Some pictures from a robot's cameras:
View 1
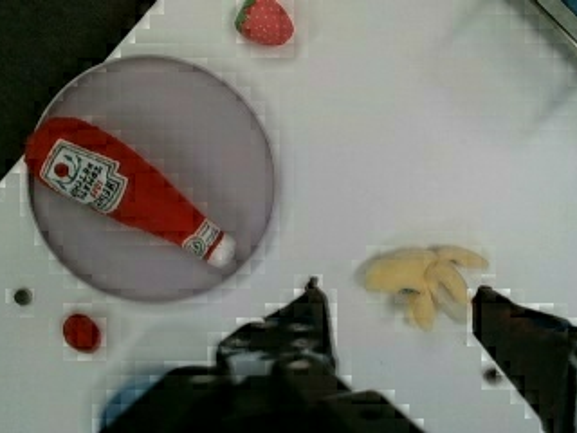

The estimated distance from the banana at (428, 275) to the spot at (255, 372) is 19.3 inches.
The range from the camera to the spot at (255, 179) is 22.9 inches.
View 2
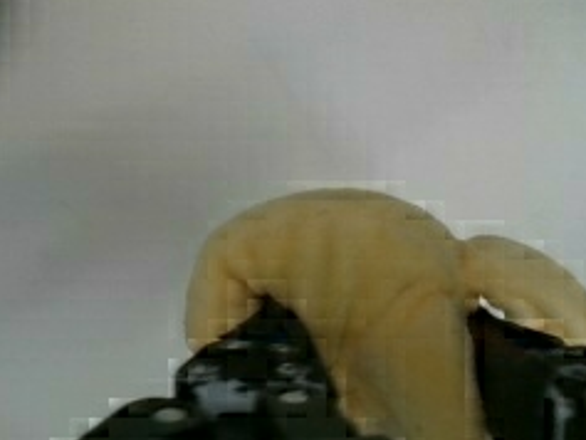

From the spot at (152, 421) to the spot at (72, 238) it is 8.0 inches.
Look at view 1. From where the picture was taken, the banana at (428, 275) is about 22.7 inches away.
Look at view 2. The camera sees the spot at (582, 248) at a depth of 11.9 inches.
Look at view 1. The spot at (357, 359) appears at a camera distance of 23.0 inches.
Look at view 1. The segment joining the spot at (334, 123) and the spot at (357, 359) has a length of 9.8 inches.
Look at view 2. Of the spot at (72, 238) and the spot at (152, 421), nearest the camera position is the spot at (152, 421).
